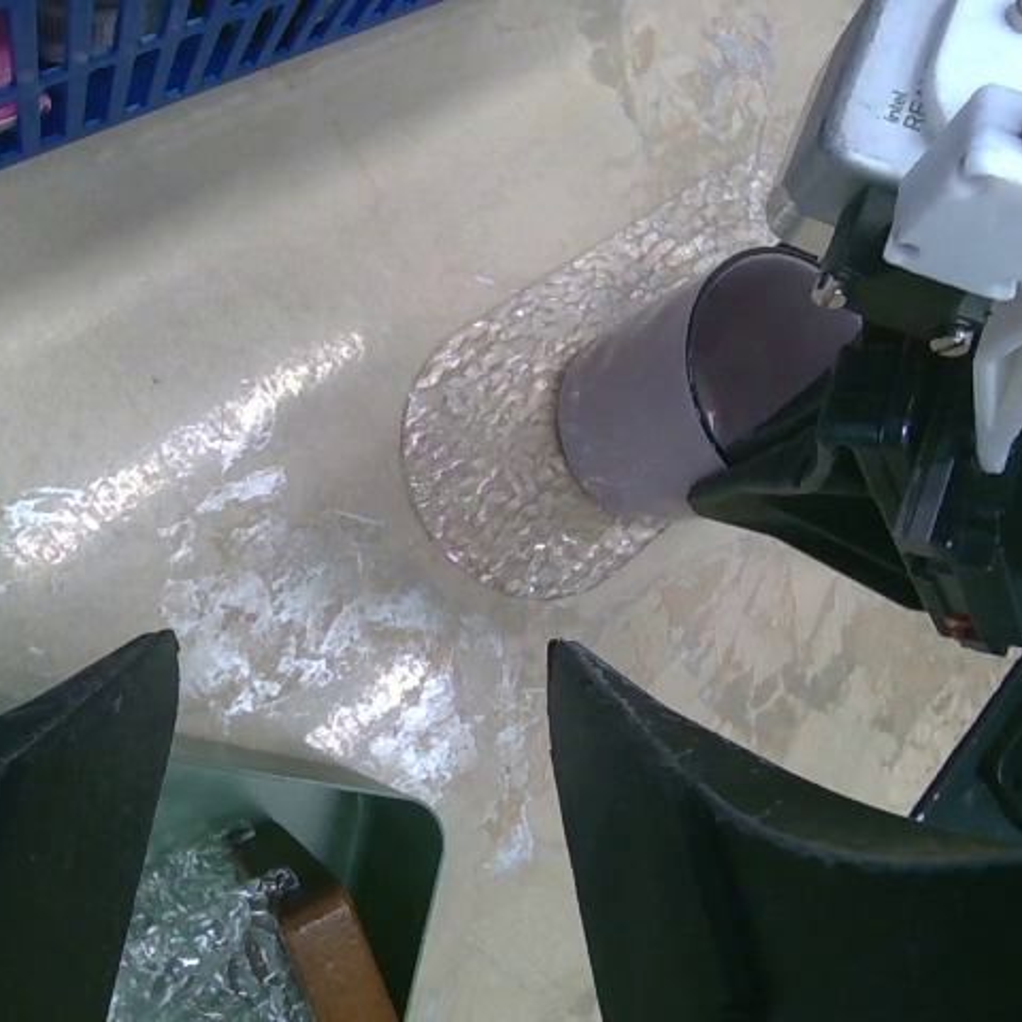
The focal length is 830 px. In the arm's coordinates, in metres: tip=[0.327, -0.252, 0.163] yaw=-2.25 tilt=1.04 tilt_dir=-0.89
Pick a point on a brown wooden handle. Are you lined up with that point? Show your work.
Brown wooden handle: at (318, 946)
Where the gripper would land if lowered straight down: (230, 655)
Error right in the picture ≈ 0.013 m
Error up in the picture ≈ -0.073 m
Picture right, in the arm's axes = (cos(yaw), sin(yaw)) = (cos(-2.25), sin(-2.25)) = (-0.628, -0.778)
Picture up, in the arm's axes = (-sin(yaw), cos(yaw)) = (0.778, -0.628)
Move = error right × picture right + error up × picture up = 0.013 × (-0.628, -0.778) + (-0.073) × (0.778, -0.628) = (-0.065, 0.036) m
New position = tip + move = (0.327, -0.252) + (-0.065, 0.036) = (0.262, -0.216) m
Distance to move = √((-0.065)² + 0.036²) = 0.074 m
Lined up (within 0.02 m)? 0.074 ≥ 0.02, so no
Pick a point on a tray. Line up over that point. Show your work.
Tray: at (169, 961)
Where the gripper would land if lowered straight down: (230, 655)
Error right in the picture ≈ -0.017 m
Error up in the picture ≈ -0.097 m
Picture right, in the arm's axes = (cos(yaw), sin(yaw)) = (cos(-2.25), sin(-2.25)) = (-0.628, -0.778)
Picture up, in the arm's axes = (-sin(yaw), cos(yaw)) = (0.778, -0.628)
Move = error right × picture right + error up × picture up = -0.017 × (-0.628, -0.778) + (-0.097) × (0.778, -0.628) = (-0.065, 0.074) m
New position = tip + move = (0.327, -0.252) + (-0.065, 0.074) = (0.262, -0.178) m
Distance to move = √((-0.065)² + 0.074²) = 0.098 m
Already lined up (within 0.02 m)? 0.098 ≥ 0.02, so no
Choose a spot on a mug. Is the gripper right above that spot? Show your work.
Mug: at (648, 416)
Where the gripper would land if lowered straight down: (230, 655)
Error right in the picture ≈ 0.129 m
Error up in the picture ≈ 0.081 m
Picture right, in the arm's axes = (cos(yaw), sin(yaw)) = (cos(-2.25), sin(-2.25)) = (-0.628, -0.778)
Picture up, in the arm's axes = (-sin(yaw), cos(yaw)) = (0.778, -0.628)
Move = error right × picture right + error up × picture up = 0.129 × (-0.628, -0.778) + 0.081 × (0.778, -0.628) = (-0.018, -0.151) m
New position = tip + move = (0.327, -0.252) + (-0.018, -0.151) = (0.309, -0.403) m
Distance to move = √((-0.018)² + (-0.151)²) = 0.152 m
Lined up (within 0.02 m)? 0.152 ≥ 0.02, so no
